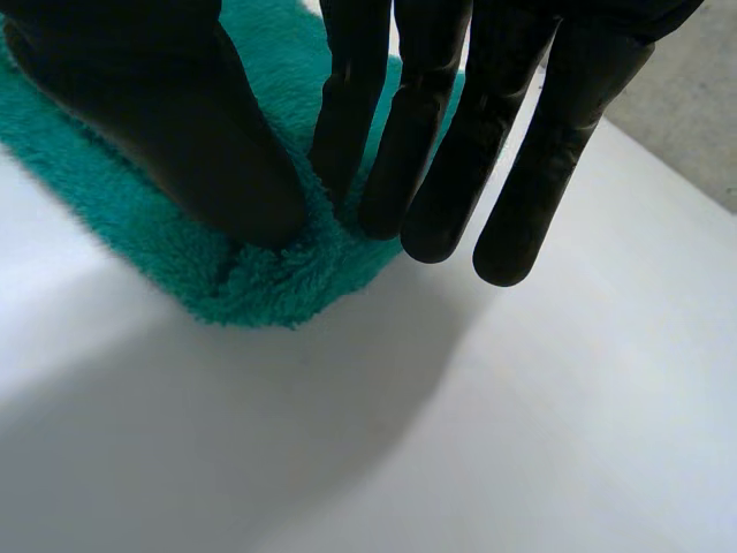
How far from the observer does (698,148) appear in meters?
0.54

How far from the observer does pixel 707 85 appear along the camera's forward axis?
51.4 cm

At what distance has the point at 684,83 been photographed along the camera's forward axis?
52.5cm

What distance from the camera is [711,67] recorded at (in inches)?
19.97

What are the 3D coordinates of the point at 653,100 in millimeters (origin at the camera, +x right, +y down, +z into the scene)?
(353, -210, 548)

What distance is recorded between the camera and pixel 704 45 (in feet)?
1.65

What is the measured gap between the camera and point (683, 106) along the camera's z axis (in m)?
0.53

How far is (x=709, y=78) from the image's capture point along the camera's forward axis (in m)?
0.51

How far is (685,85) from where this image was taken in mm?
526

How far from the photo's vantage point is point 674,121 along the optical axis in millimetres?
543
